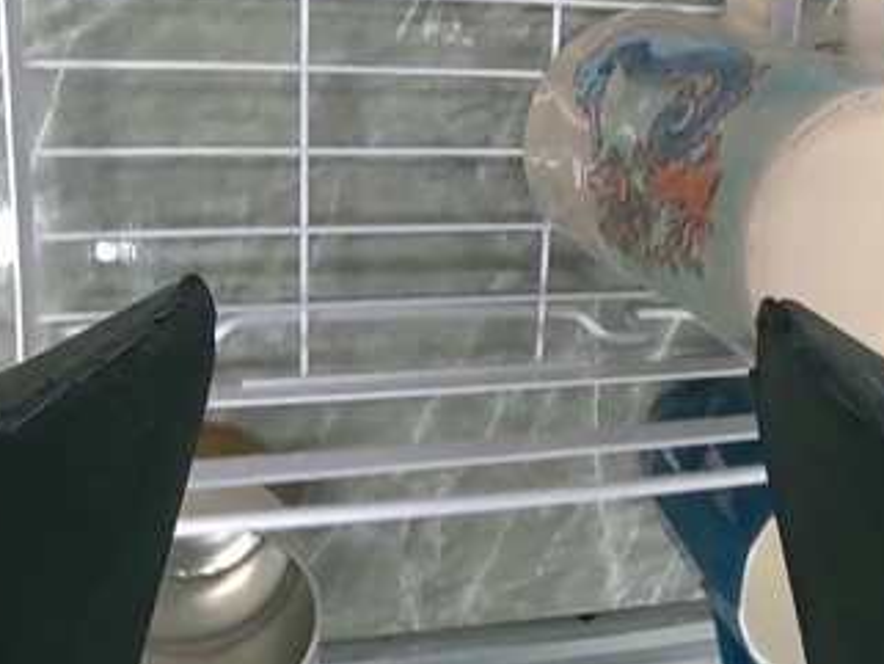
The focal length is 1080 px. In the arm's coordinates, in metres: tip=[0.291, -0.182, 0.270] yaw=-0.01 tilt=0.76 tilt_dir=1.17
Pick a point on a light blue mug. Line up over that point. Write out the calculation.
Light blue mug: pixel (728, 530)
Spot straight below the gripper: (269, 103)
Error right in the picture ≈ 0.140 m
Error up in the picture ≈ -0.142 m
Picture right, in the arm's axes = (cos(yaw), sin(yaw)) = (cos(-0.01), sin(-0.01)) = (1.000, -0.010)
Picture up, in the arm's axes = (-sin(yaw), cos(yaw)) = (0.010, 1.000)
Move = error right × picture right + error up × picture up = 0.140 × (1.000, -0.010) + (-0.142) × (0.010, 1.000) = (0.139, -0.143) m
Goal = tip + move = (0.291, -0.182) + (0.139, -0.143) = (0.430, -0.325) m
Distance to move = √(0.139² + (-0.143)²) = 0.199 m
Already lined up (within 0.02 m)? 0.199 ≥ 0.02, so no
